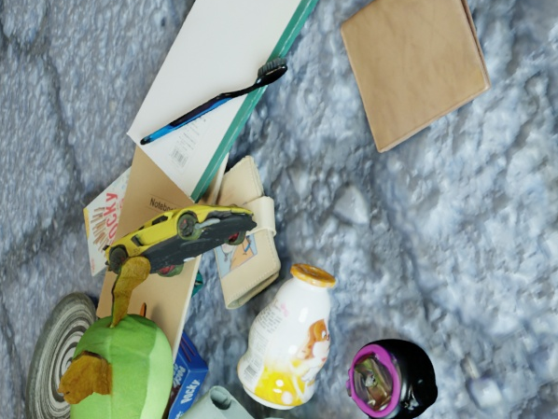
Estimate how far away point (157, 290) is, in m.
0.83
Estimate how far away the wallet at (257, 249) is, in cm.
75.5
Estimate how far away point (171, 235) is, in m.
0.72
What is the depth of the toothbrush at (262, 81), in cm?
76.7
